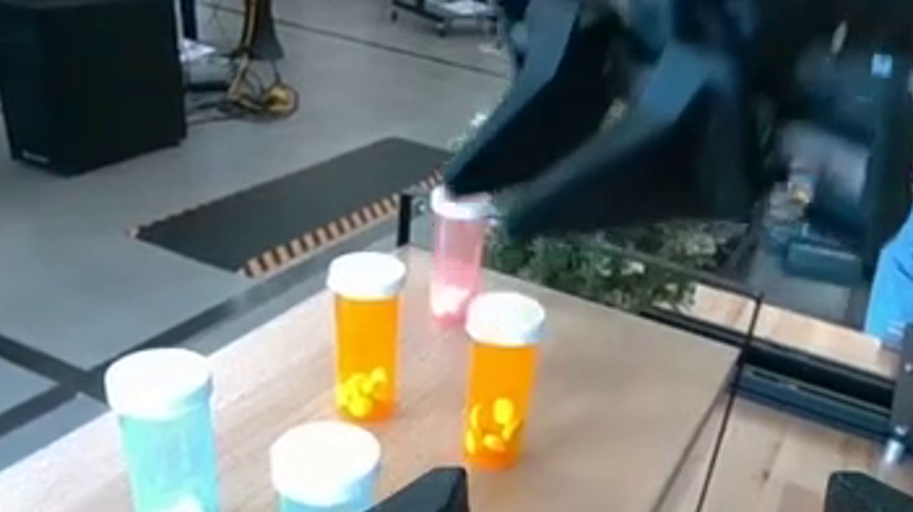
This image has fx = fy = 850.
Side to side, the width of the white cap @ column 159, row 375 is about 2.7cm.
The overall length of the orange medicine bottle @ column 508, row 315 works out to 6.5cm.
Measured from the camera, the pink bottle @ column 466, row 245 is 39.2cm away.
